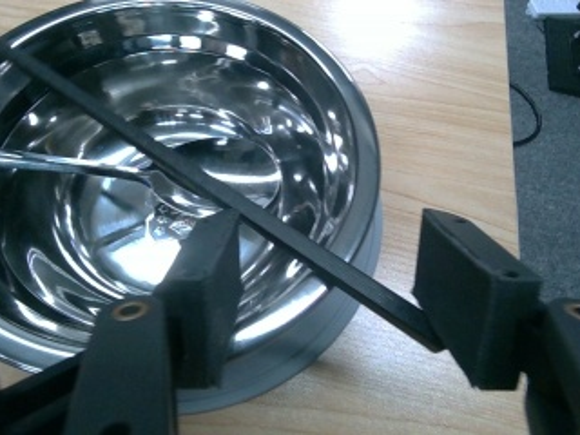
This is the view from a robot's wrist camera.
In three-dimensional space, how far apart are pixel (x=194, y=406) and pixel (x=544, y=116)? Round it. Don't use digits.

one hundred twenty-two centimetres

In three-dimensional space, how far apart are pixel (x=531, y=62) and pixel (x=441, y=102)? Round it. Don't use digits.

one hundred twenty centimetres

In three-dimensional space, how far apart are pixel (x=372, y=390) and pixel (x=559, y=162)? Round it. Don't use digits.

one hundred nine centimetres

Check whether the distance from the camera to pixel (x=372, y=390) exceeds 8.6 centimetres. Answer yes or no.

yes

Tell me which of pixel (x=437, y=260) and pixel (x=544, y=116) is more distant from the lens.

pixel (x=544, y=116)

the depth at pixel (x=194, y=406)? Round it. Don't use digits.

thirteen centimetres

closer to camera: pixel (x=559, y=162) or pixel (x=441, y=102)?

pixel (x=441, y=102)

